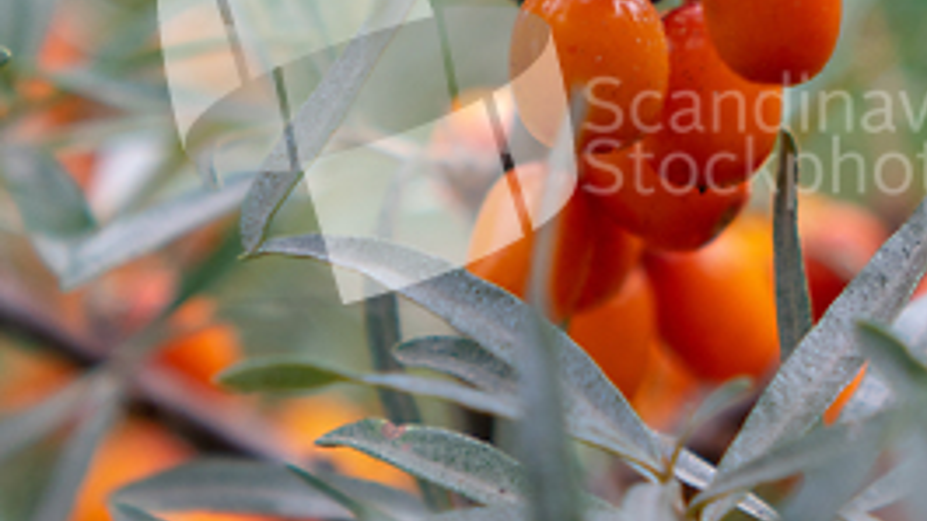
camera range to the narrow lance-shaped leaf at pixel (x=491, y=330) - 0.087 m.
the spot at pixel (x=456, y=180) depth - 0.126 m.
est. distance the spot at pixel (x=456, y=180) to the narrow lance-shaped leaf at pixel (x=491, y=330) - 0.039 m.
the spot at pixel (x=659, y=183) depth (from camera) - 0.097 m.
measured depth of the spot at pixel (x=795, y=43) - 0.086 m.
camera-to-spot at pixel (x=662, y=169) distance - 0.096 m.
